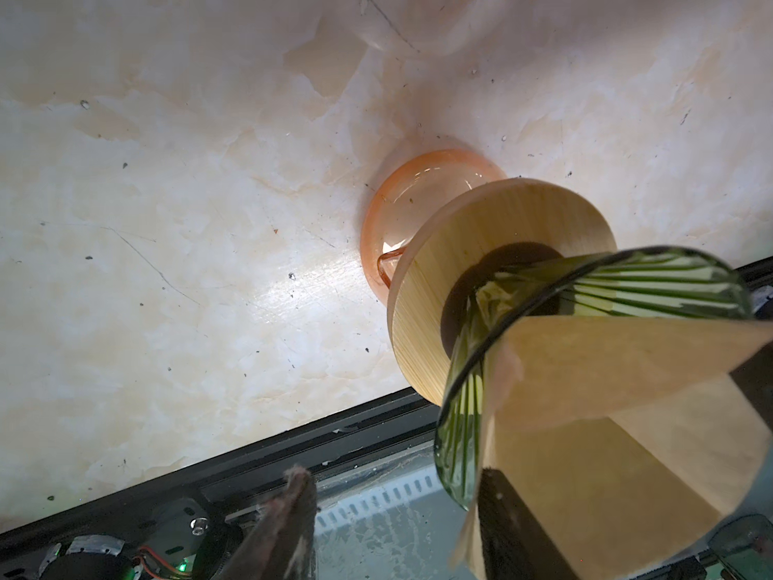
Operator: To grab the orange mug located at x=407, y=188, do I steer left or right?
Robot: I'm going with right.
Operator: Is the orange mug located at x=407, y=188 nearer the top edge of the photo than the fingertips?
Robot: Yes.
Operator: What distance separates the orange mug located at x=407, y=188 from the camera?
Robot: Its depth is about 211 mm.
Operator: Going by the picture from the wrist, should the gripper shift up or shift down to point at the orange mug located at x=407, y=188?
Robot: That's a move up.
